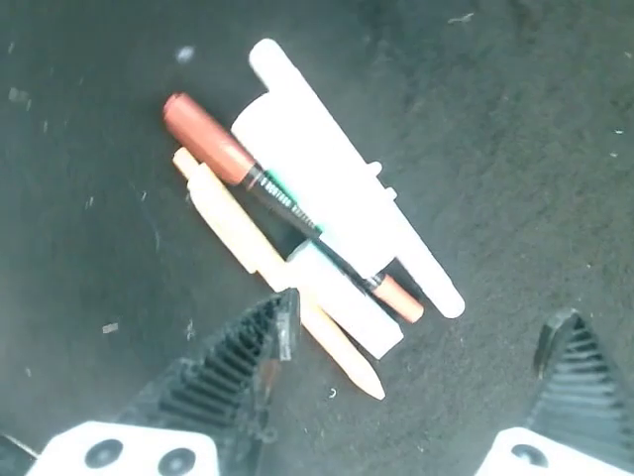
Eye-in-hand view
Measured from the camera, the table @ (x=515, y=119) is 0.190m away.
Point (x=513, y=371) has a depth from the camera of 0.218m.
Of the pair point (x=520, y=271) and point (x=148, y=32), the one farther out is point (x=520, y=271).
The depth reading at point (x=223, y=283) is 0.204m.
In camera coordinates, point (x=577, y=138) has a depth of 0.194m.
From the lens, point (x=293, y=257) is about 0.194m away.
